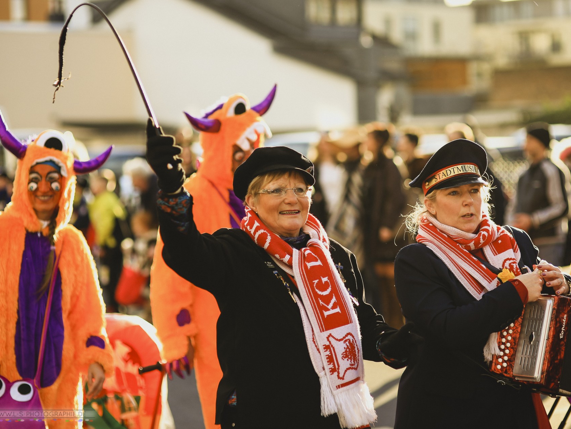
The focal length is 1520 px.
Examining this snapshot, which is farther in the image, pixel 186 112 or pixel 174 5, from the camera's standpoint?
pixel 174 5

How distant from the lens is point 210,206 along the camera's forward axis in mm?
8572

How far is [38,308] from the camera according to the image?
7.34 meters

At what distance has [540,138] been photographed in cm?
1420

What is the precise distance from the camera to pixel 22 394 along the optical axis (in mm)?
7107

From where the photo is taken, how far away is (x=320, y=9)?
67806 mm

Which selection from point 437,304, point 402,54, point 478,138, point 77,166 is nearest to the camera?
point 437,304

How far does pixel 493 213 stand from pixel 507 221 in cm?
323

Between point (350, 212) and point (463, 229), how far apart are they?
36.5 ft

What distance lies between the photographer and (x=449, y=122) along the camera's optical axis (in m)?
69.5

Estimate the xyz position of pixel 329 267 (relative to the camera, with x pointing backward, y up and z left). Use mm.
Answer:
(-5894, -204, -171)

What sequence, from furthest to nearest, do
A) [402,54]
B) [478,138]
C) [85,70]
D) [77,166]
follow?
[402,54] > [85,70] > [478,138] > [77,166]

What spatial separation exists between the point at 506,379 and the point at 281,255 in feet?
3.12

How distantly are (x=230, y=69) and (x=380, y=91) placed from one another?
30.2 feet

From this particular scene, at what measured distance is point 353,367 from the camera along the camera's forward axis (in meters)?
5.79

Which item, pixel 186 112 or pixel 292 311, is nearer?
pixel 292 311

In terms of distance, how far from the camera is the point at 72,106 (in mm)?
54565

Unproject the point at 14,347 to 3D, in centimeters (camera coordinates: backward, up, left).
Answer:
(-720, -63, 128)

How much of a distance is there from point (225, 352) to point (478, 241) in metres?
1.08

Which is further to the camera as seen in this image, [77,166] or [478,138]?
[478,138]

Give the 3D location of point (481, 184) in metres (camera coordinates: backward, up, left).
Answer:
(-6.07, 0.12, -0.78)

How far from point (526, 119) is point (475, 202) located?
5833 cm

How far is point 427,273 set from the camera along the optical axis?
5.81 metres
